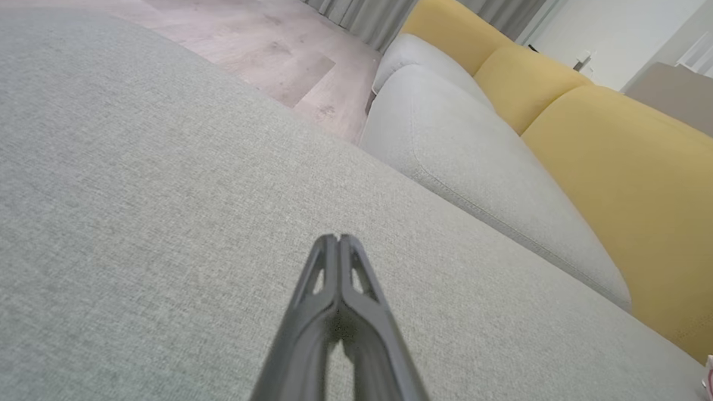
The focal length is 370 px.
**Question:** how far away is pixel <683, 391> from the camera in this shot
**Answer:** 38.0 cm.

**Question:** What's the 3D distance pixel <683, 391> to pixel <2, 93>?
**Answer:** 63.0 cm.

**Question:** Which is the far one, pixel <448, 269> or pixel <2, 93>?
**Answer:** Pixel <448, 269>.

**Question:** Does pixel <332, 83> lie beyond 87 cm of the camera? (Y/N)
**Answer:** Y.

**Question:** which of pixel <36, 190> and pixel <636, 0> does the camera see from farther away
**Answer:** Pixel <636, 0>.

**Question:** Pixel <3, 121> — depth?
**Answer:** 17.8 cm.

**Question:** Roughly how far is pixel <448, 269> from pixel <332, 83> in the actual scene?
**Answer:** 176.1 cm.

